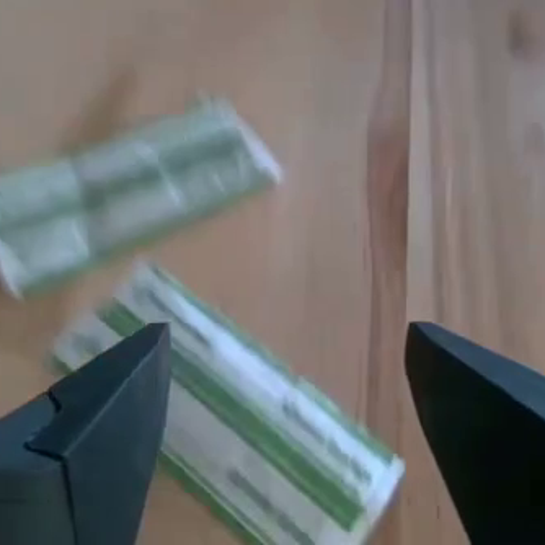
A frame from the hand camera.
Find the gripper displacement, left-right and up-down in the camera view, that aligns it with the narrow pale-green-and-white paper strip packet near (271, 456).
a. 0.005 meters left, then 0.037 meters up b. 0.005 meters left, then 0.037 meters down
b
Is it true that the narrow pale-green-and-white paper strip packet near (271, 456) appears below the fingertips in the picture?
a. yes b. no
a
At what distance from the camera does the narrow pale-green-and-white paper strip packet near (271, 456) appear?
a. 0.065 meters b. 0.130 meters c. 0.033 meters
b
